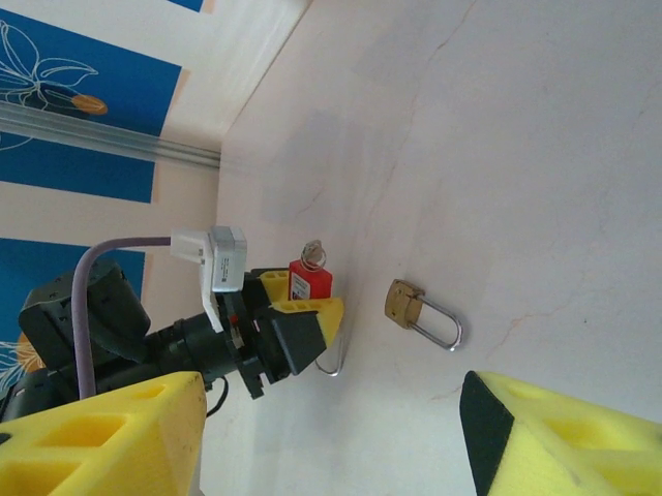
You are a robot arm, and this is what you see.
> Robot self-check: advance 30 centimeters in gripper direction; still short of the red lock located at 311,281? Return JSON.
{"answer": false}
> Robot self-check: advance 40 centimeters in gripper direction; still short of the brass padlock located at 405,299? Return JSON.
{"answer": false}
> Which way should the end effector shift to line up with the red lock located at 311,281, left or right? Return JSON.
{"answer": "left"}
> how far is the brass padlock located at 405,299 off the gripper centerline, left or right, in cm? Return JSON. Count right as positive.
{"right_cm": 5.1}
